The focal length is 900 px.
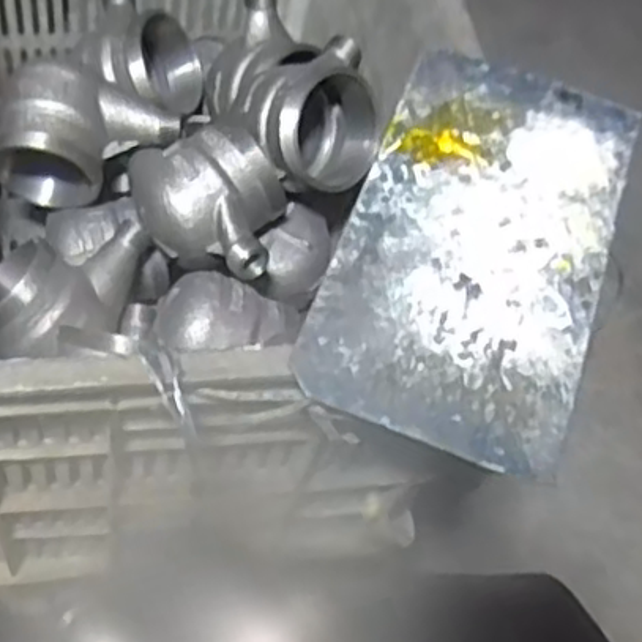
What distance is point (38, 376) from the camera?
14.29 inches

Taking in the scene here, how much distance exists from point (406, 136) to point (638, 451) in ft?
2.205

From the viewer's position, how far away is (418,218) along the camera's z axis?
450 millimetres

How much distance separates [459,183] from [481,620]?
9.75 inches

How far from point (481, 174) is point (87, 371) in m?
0.224

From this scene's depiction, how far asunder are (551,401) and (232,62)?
39.8cm

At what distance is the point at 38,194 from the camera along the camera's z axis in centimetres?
62.9

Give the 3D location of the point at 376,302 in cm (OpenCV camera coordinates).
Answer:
(2.3, -0.7, 41.6)

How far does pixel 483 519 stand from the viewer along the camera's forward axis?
915 mm

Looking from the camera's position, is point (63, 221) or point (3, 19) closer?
point (63, 221)

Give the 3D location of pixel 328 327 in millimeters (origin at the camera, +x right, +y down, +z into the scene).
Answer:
(2, 4, 404)

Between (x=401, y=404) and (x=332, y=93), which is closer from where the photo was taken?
(x=401, y=404)

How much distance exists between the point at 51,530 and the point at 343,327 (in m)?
0.245

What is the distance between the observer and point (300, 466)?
1.623 ft

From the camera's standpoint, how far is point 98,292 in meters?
0.587

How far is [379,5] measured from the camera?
24.78 inches

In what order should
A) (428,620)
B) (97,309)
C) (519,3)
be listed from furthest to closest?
1. (519,3)
2. (97,309)
3. (428,620)

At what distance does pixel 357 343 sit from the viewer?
0.401 metres

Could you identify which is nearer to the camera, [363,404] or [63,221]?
[363,404]

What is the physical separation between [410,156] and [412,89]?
0.047 metres

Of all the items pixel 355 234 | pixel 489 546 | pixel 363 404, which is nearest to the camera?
pixel 363 404

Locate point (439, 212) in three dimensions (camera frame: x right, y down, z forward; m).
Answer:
(0.054, -0.050, 0.455)

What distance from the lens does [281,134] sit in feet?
1.922
